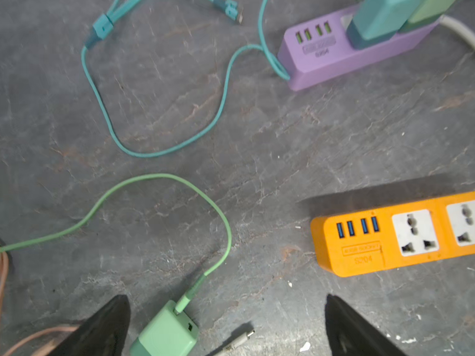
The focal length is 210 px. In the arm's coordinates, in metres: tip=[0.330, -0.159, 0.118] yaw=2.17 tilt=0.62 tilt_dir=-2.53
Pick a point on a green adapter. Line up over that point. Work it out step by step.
Green adapter: pixel (165, 342)
Spot straight below the gripper: (226, 260)
Error right in the image: about -0.053 m
Error up in the image: about -0.061 m
Image right, in the arm's axes = (cos(yaw), sin(yaw)) = (cos(2.17), sin(2.17)) = (-0.564, 0.826)
Image up, in the arm's axes = (-sin(yaw), cos(yaw)) = (-0.826, -0.564)
Move = error right * image right + error up * image up = -0.053 * (-0.564, 0.826) + (-0.061) * (-0.826, -0.564) = (0.080, -0.009) m
Target = tip + move = (0.330, -0.159) + (0.080, -0.009) = (0.410, -0.168) m
Length of the move = sqrt(0.080^2 + (-0.009)^2) = 0.081 m
Lined up before moving (within 0.02 m)? 0.081 >= 0.02, so no
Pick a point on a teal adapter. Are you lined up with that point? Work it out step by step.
Teal adapter: pixel (384, 12)
Spot straight below the gripper: (226, 260)
Error right in the image: about 0.131 m
Error up in the image: about 0.190 m
Image right, in the arm's axes = (cos(yaw), sin(yaw)) = (cos(2.17), sin(2.17)) = (-0.564, 0.826)
Image up, in the arm's axes = (-sin(yaw), cos(yaw)) = (-0.826, -0.564)
Move = error right * image right + error up * image up = 0.131 * (-0.564, 0.826) + 0.190 * (-0.826, -0.564) = (-0.231, 0.001) m
Target = tip + move = (0.330, -0.159) + (-0.231, 0.001) = (0.099, -0.158) m
Length of the move = sqrt((-0.231)^2 + 0.001^2) = 0.231 m
Lined up (within 0.02 m)? 0.231 >= 0.02, so no
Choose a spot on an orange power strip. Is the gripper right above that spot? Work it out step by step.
Orange power strip: pixel (451, 226)
Spot straight below the gripper: (226, 260)
Error right in the image: about 0.198 m
Error up in the image: about 0.028 m
Image right, in the arm's axes = (cos(yaw), sin(yaw)) = (cos(2.17), sin(2.17)) = (-0.564, 0.826)
Image up, in the arm's axes = (-sin(yaw), cos(yaw)) = (-0.826, -0.564)
Move = error right * image right + error up * image up = 0.198 * (-0.564, 0.826) + 0.028 * (-0.826, -0.564) = (-0.135, 0.148) m
Target = tip + move = (0.330, -0.159) + (-0.135, 0.148) = (0.195, -0.011) m
Length of the move = sqrt((-0.135)^2 + 0.148^2) = 0.200 m
Lined up (within 0.02 m)? 0.200 >= 0.02, so no
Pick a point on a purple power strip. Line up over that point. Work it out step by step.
Purple power strip: pixel (315, 58)
Spot straight below the gripper: (226, 260)
Error right in the image: about 0.091 m
Error up in the image: about 0.183 m
Image right, in the arm's axes = (cos(yaw), sin(yaw)) = (cos(2.17), sin(2.17)) = (-0.564, 0.826)
Image up, in the arm's axes = (-sin(yaw), cos(yaw)) = (-0.826, -0.564)
Move = error right * image right + error up * image up = 0.091 * (-0.564, 0.826) + 0.183 * (-0.826, -0.564) = (-0.202, -0.028) m
Target = tip + move = (0.330, -0.159) + (-0.202, -0.028) = (0.128, -0.187) m
Length of the move = sqrt((-0.202)^2 + (-0.028)^2) = 0.204 m
Lined up before moving (within 0.02 m)? 0.204 >= 0.02, so no
